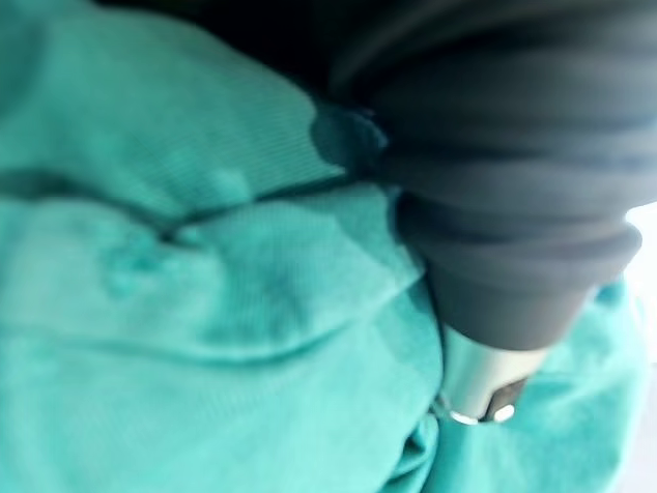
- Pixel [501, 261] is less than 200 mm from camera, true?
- yep
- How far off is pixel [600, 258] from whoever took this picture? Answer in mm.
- around 66 mm
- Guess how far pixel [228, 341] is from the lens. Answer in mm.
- around 64 mm
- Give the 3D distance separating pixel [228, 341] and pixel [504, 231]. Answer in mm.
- around 62 mm
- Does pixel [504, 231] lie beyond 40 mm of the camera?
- yep
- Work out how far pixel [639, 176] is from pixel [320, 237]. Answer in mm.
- around 65 mm
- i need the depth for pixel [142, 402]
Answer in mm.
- around 60 mm
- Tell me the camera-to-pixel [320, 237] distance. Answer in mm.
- around 68 mm
